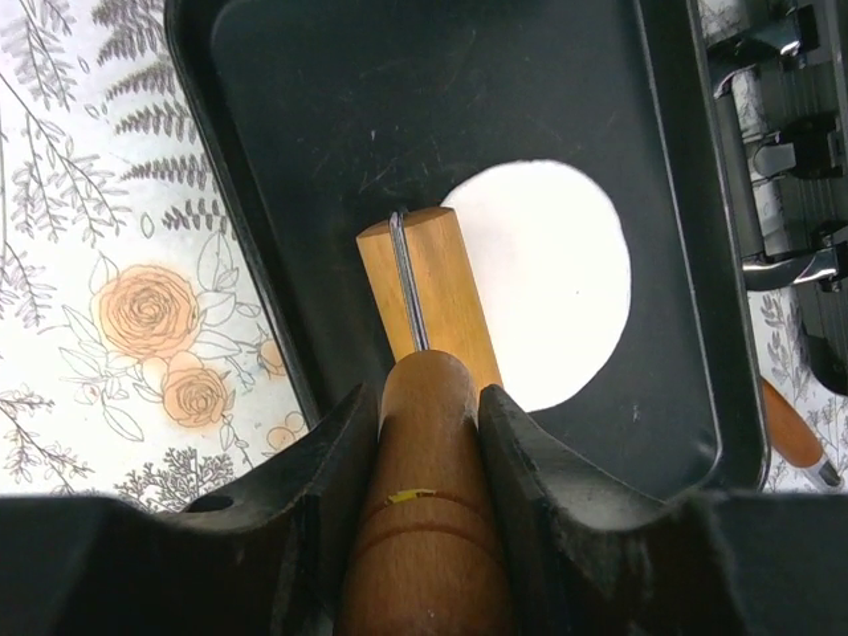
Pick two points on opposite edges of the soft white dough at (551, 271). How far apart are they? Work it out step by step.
Actual size ~ 11.9 cm
Edges: (515, 164), (588, 381)
Apparent size = sqrt((588 - 515)**2 + (381 - 164)**2) = 229 px
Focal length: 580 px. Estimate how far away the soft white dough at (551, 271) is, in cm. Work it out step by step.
Depth = focal length * actual size / apparent size = 580 * 11.9 / 229 = 30.1 cm
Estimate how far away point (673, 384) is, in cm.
33.8
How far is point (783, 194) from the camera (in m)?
0.337
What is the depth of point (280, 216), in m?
0.248
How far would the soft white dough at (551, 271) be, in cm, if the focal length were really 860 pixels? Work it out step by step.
Depth = focal length * actual size / apparent size = 860 * 11.9 / 229 = 44.7 cm
